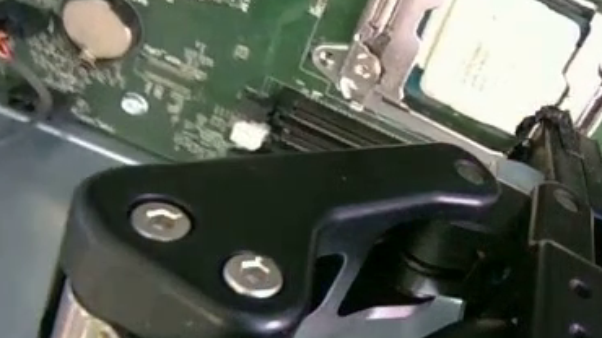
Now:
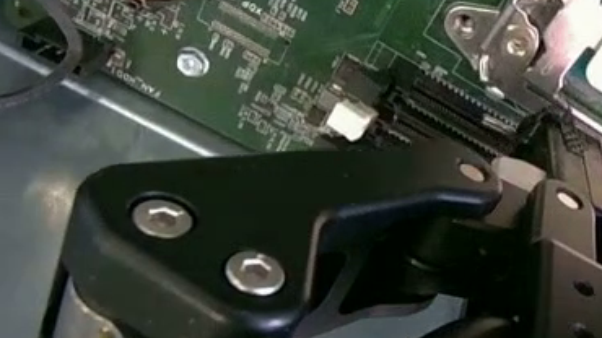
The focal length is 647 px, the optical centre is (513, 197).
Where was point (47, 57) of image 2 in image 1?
[28, 110]
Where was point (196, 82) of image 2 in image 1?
[139, 118]
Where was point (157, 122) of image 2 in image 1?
[113, 151]
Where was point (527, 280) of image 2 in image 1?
on the gripper
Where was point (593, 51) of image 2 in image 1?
[421, 68]
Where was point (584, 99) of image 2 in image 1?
[424, 105]
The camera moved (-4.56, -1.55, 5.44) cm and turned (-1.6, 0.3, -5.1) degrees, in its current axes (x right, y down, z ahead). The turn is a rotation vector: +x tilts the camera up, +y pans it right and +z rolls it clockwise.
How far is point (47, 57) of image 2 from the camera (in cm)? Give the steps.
In image 1: (28, 110)
Lens distortion: too large to triangulate
Estimated depth: about 15.4 cm
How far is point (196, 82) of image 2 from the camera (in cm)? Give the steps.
In image 1: (139, 118)
Lens distortion: small
With the camera's turn undone = (139, 118) rotated by (1.6, -0.3, 5.1) degrees = (142, 66)
Disparity in x = 142 - 196 = -54 px
Pixels from centre = 142 - 513 = -371 px
Depth = (focal length * move right - pixels from centre * move ahead) / disparity = (647 * (-4.56) - (-371) * 5.44) / (-54) = (-2950.32 - (-2018.24)) / (-54) = -932.08 / (-54) = 17.3 cm
